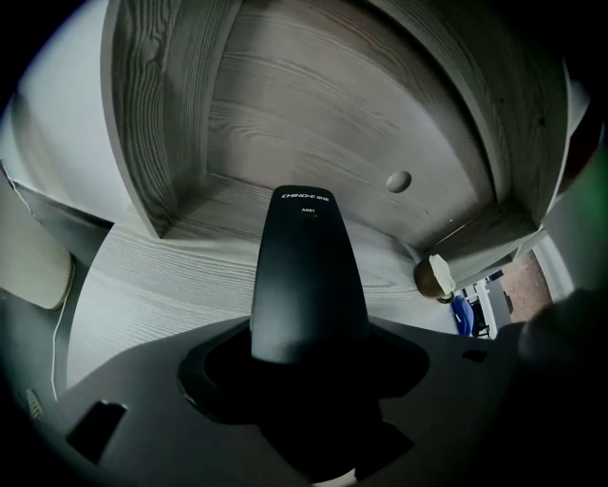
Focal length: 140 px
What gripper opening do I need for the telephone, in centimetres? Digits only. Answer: 7.4
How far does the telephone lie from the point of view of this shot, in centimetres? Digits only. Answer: 9.6
